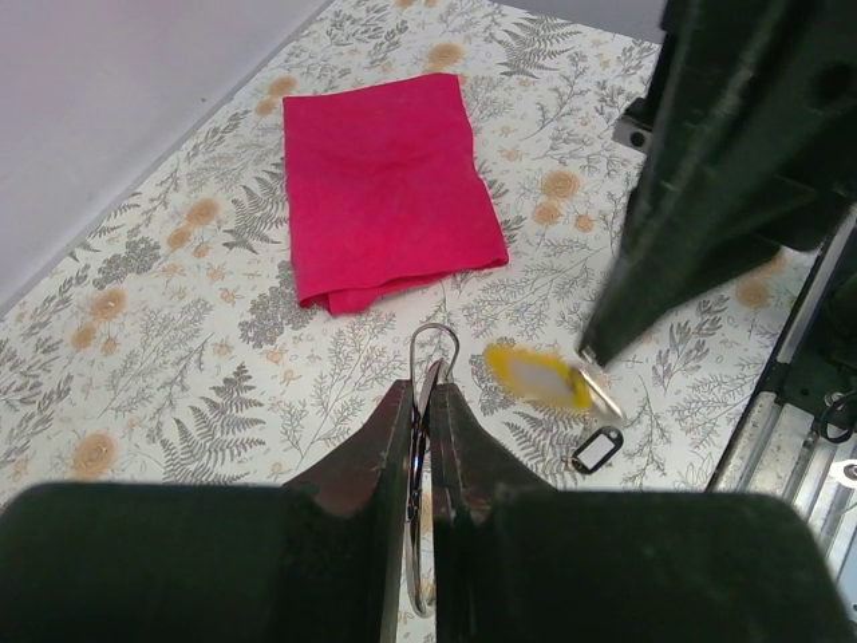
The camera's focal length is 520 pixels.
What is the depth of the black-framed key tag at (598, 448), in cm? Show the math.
Physical span ≈ 4.8 cm
Opposite edges: (576, 469), (618, 430)
Span in pixels = sqrt((618 - 576)^2 + (469 - 430)^2) = 57 px
Distance from the camera = focal length * physical span / span in pixels = 520 * 4.8 / 57 = 43.8 cm
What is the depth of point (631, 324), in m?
0.135
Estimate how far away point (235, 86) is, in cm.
71.4
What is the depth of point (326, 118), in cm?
61.6
